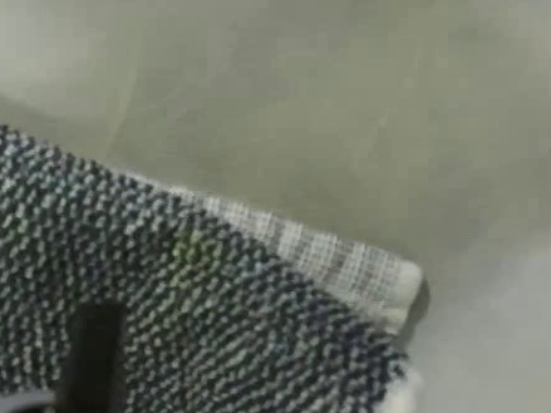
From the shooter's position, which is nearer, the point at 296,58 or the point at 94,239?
the point at 94,239

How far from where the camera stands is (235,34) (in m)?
0.23

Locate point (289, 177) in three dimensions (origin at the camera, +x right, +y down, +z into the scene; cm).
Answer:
(0.3, -0.7, 23.0)

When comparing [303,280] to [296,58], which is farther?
[296,58]

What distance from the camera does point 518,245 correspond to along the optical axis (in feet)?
0.79

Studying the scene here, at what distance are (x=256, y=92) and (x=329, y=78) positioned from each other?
0.02 m

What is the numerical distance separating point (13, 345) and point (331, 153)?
3.55 inches

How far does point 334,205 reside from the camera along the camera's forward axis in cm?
23.2

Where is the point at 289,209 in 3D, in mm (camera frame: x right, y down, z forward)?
(3, 1, 230)

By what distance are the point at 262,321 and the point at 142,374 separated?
0.114ft

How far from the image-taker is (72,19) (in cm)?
22.2

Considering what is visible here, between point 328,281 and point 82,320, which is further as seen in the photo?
point 328,281

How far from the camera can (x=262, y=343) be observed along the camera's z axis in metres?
0.19

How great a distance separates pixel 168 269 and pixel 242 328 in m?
0.02

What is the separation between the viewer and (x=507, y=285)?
240 millimetres

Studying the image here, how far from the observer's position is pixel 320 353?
0.620 ft

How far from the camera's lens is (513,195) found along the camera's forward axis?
239mm
